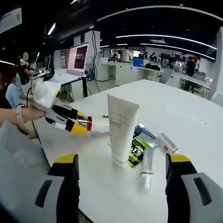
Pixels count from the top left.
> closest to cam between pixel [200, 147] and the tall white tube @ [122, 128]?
tall white tube @ [122, 128]
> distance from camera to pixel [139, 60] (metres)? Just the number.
2.487
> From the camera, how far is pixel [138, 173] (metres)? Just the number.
0.211
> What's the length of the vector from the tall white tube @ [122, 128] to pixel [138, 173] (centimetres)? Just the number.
15.0
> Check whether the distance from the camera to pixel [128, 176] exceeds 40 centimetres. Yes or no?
no
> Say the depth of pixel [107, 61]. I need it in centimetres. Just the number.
345.4
